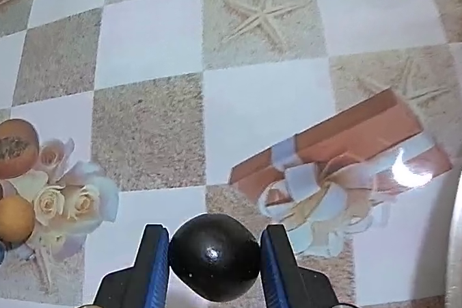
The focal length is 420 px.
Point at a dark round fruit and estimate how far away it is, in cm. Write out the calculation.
Pixel: (216, 267)
Edges: (184, 224), (249, 289)
Apparent span = sqrt((249 - 184)**2 + (289 - 224)**2) = 92 px
Actual span ~ 2.7 cm
Depth = focal length * actual span / apparent span = 420 * 2.7 / 92 = 12.3 cm
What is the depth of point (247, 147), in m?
0.20
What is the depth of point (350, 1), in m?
0.22
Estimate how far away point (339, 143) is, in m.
0.19
